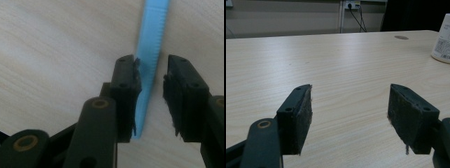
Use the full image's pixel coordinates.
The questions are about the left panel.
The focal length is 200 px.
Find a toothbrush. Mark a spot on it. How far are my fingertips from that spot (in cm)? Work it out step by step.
Where the fingertips would meet: at (148, 69), depth ≈ 11.2 cm
Toothbrush: at (154, 30), depth ≈ 11.6 cm
Ahead = object depth - fingertip depth = 11.6 - 11.2 = 0.4 cm
Right of the fingertips ≈ 0.4 cm
Down from the fingertips ≈ -2.2 cm
Total distance = √(ahead² + right² + down²) = √(0.4² + 0.4² + (-2.2)²) = 2.3 cm
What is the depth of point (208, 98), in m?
0.072
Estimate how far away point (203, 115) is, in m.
0.073
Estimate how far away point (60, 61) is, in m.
0.132
